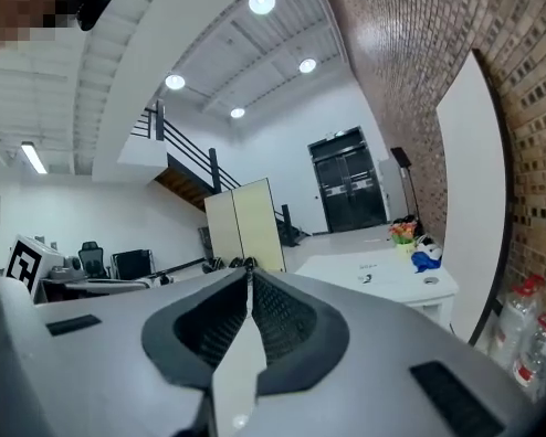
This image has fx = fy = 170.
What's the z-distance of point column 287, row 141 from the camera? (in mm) Point column 287, row 141 sits about 5962mm away.
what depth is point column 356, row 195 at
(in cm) Looks like 529.4cm.
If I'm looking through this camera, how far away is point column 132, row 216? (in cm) About 326.0cm.
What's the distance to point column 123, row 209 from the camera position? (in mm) The camera is 3087mm from point column 123, row 209.
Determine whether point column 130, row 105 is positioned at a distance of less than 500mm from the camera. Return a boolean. False
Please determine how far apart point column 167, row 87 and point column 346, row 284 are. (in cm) The distance is about 634.4cm.
